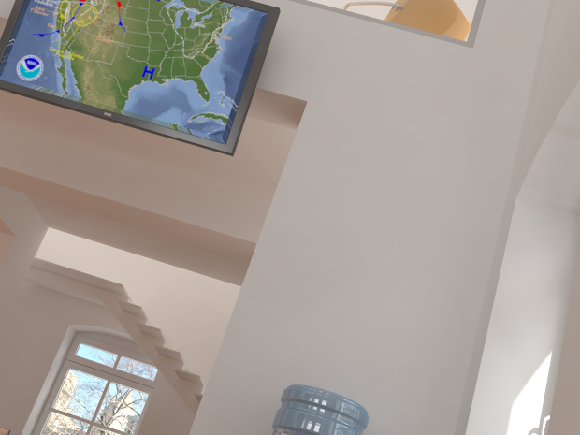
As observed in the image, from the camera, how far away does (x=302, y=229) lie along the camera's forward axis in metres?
4.11

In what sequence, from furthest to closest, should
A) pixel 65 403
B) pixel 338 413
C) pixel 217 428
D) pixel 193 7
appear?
pixel 65 403
pixel 193 7
pixel 217 428
pixel 338 413

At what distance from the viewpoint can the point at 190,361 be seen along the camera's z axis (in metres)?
10.3

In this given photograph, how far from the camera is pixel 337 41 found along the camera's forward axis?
453cm

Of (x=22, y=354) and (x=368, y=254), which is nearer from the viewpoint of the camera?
(x=368, y=254)

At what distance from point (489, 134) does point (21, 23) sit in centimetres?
255

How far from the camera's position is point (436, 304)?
3.97m

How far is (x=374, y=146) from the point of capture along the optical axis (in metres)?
4.29

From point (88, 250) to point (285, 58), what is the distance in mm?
7011

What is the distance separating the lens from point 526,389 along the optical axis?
3511 millimetres

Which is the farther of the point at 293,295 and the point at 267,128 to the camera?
the point at 267,128

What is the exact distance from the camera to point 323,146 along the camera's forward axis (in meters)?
4.29

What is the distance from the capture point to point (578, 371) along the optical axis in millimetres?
2031

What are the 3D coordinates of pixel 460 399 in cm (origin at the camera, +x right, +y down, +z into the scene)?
(77, 82, 380)

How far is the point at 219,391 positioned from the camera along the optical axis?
12.5 ft

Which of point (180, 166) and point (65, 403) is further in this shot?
point (65, 403)

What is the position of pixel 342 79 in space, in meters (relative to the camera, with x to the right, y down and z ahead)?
(0.29, -0.74, 4.44)

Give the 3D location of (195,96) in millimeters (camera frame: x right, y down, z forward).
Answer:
(-486, -623, 4255)

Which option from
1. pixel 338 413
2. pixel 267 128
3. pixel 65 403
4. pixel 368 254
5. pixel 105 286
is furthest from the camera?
pixel 65 403

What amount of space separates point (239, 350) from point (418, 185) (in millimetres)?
1217

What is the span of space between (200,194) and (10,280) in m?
3.33

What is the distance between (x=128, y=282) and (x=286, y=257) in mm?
6984

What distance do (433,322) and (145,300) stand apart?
7156 mm
